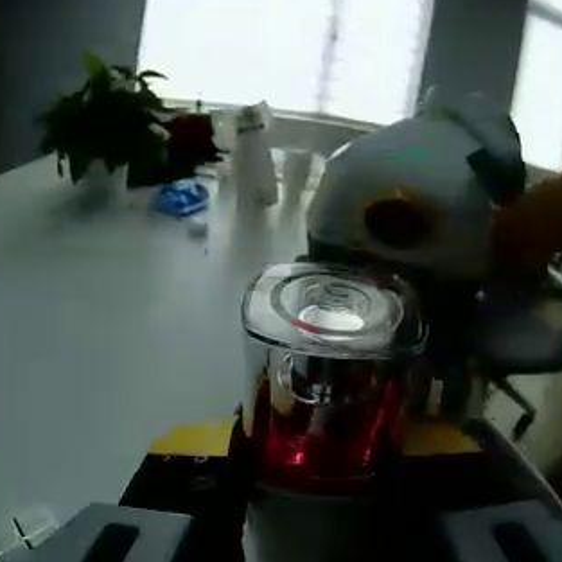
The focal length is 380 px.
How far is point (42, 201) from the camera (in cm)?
83.9
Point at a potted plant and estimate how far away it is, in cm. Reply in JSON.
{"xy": [105, 131], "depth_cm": 79.2}
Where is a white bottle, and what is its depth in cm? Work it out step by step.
Location: (255, 180)
Opposite edges: (247, 106), (258, 204)
Apparent size = √((258 − 247)² + (204 − 106)²) = 99 px
True size ≈ 23.5 cm
Distance = focal length × true size ÷ apparent size = 380 × 23.5 ÷ 99 = 90.2 cm
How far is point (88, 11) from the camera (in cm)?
179.0
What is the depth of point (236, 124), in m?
0.829
